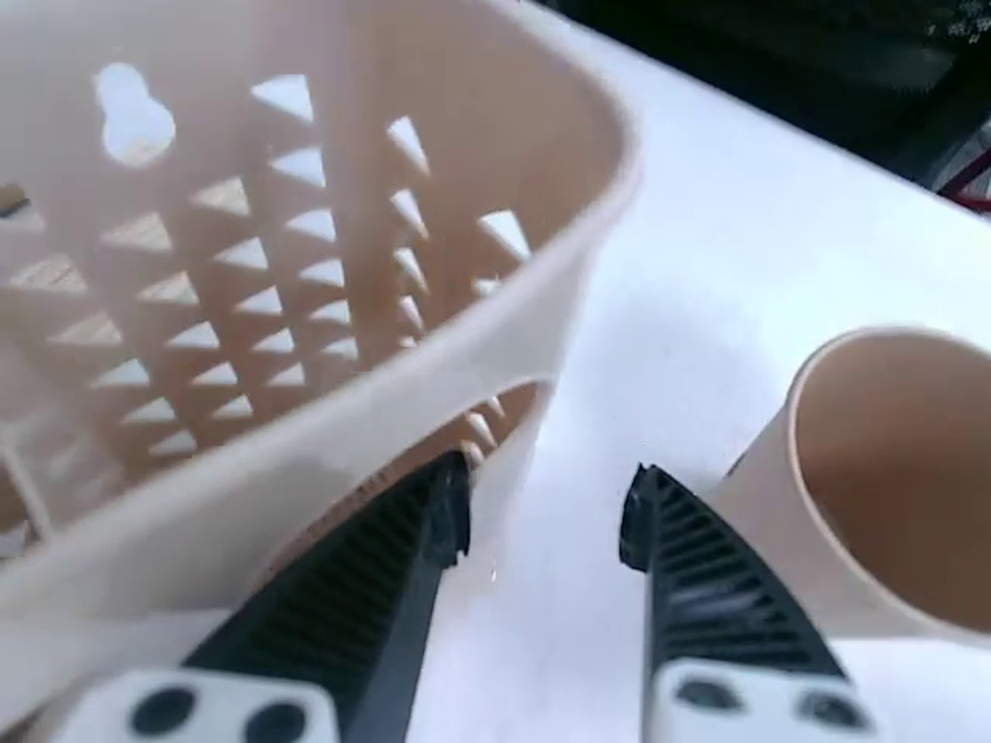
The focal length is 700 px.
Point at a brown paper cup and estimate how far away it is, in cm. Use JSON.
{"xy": [858, 494], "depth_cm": 21.7}
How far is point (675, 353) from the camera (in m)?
0.250
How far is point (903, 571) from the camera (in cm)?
20.7
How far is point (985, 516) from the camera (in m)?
0.180
